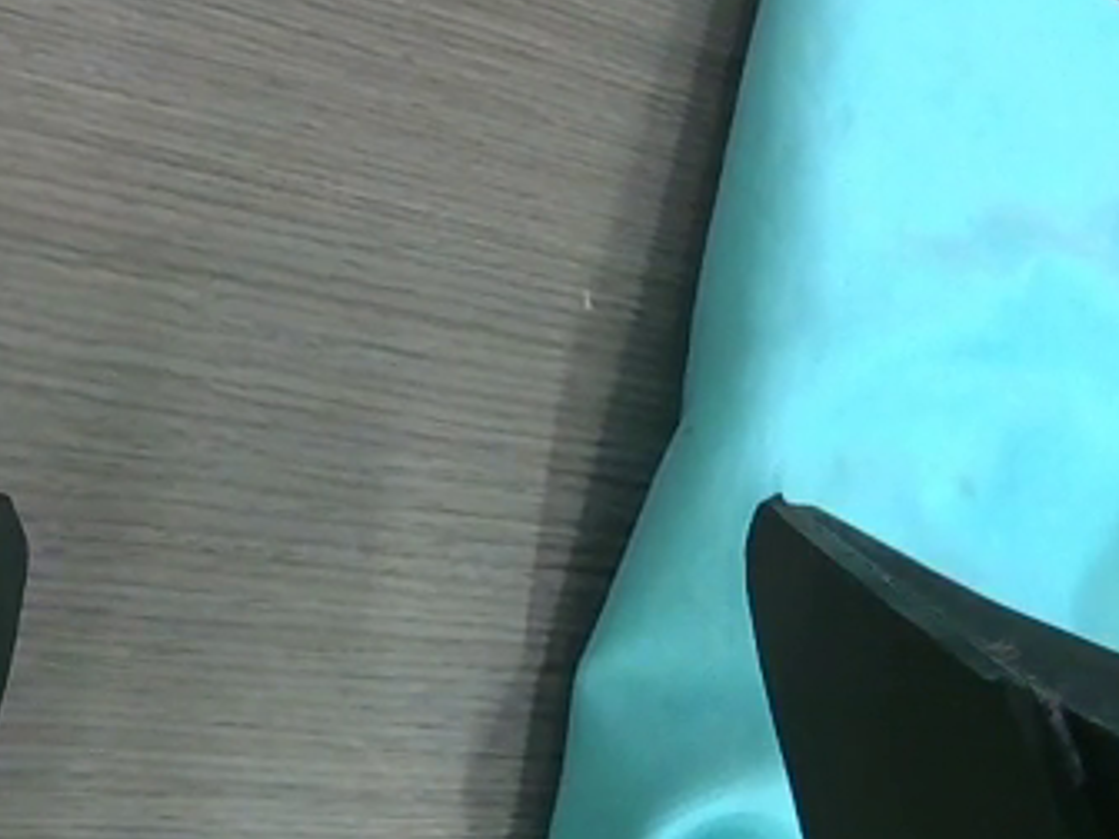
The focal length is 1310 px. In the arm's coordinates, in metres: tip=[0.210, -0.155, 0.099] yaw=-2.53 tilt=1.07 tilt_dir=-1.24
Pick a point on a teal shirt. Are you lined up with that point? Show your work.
Teal shirt: at (1044, 304)
Spot straight below the gripper: (168, 541)
Gap right in the image ~ 0.163 m
Gap up in the image ~ 0.046 m
Image right, in the arm's axes = (cos(yaw), sin(yaw)) = (cos(-2.53), sin(-2.53)) = (-0.819, -0.574)
Image up, in the arm's axes = (-sin(yaw), cos(yaw)) = (0.574, -0.819)
Move = gap right * image right + gap up * image up = 0.163 * (-0.819, -0.574) + 0.046 * (0.574, -0.819) = (-0.107, -0.131) m
New position = tip + move = (0.210, -0.155) + (-0.107, -0.131) = (0.103, -0.286) m
Distance to move = sqrt((-0.107)**2 + (-0.131)**2) = 0.169 m
Lined up (within 0.02 m)? 0.169 >= 0.02, so no
